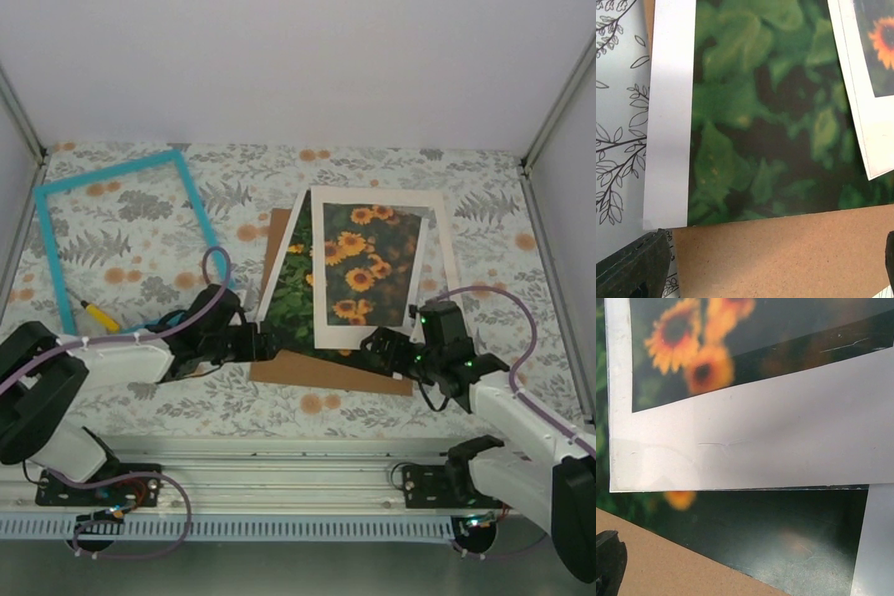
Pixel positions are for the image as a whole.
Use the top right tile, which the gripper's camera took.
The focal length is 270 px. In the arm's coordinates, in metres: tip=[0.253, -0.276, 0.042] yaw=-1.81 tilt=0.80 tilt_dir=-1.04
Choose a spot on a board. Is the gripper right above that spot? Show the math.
Board: pixel (806, 248)
Where the gripper would land: (735, 230)
Error right in the picture ≈ 0.041 m
Error up in the picture ≈ -0.015 m
Picture right, in the arm's axes = (cos(yaw), sin(yaw)) = (cos(-1.81), sin(-1.81)) = (-0.237, -0.972)
Picture up, in the arm's axes = (-sin(yaw), cos(yaw)) = (0.972, -0.237)
Move = error right × picture right + error up × picture up = 0.041 × (-0.237, -0.972) + (-0.015) × (0.972, -0.237) = (-0.024, -0.036) m
New position = tip + move = (0.253, -0.276) + (-0.024, -0.036) = (0.229, -0.312) m
Length of the move = √((-0.024)² + (-0.036)²) = 0.043 m
Lined up (within 0.02 m)? 0.043 ≥ 0.02, so no
